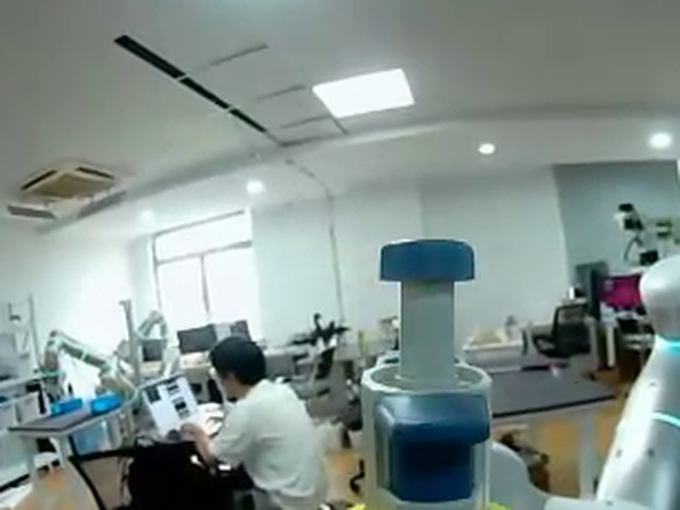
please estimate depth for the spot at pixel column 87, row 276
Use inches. 208.3 inches.
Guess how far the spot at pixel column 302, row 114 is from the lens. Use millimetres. 3404 millimetres.
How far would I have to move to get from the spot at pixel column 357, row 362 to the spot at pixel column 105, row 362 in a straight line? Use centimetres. 229.6 centimetres.
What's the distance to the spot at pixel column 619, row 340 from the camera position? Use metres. 4.163 metres.
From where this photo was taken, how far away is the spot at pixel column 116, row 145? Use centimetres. 323.5 centimetres.
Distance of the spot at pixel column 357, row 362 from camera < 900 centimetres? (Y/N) Y.
